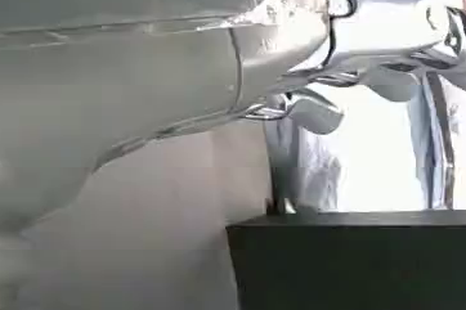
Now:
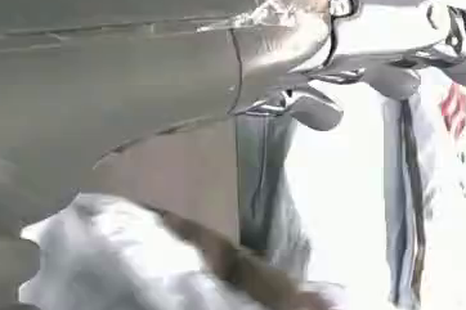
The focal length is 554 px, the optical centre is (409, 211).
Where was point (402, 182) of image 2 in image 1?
[423, 100]
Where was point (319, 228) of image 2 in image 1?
[346, 148]
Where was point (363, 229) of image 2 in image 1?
[390, 149]
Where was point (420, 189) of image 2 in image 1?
[442, 106]
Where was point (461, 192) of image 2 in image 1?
out of view
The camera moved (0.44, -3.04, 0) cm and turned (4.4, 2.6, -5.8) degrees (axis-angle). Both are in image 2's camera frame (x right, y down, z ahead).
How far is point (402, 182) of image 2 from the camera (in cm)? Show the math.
Match in image 1: (423, 100)
Lens distortion: small
Without the rotation = (423, 100) rotated by (-4.4, -2.6, 5.8) degrees = (407, 144)
Shift in y = 144 − 182 = -38 px
Pixels from centre = 144 − 211 = -67 px
Depth = (focal length × move down − pixels from centre × move ahead) ÷ shift = (554 × (-3.04) − (-67) × 0) ÷ (-38) = (-1684.16 − 0) ÷ (-38) = -1684.16 ÷ (-38) = 44.3 cm
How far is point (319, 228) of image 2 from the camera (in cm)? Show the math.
Match in image 1: (346, 148)
Lens distortion: small
Without the rotation = (346, 148) rotated by (-4.4, -2.6, 5.8) degrees = (325, 183)
Shift in y = 183 − 228 = -45 px
Pixels from centre = 183 − 211 = -28 px
Depth = (focal length × move down − pixels from centre × move ahead) ÷ shift = (554 × (-3.04) − (-28) × 0) ÷ (-45) = (-1684.16 − 0) ÷ (-45) = -1684.16 ÷ (-45) = 37.4 cm
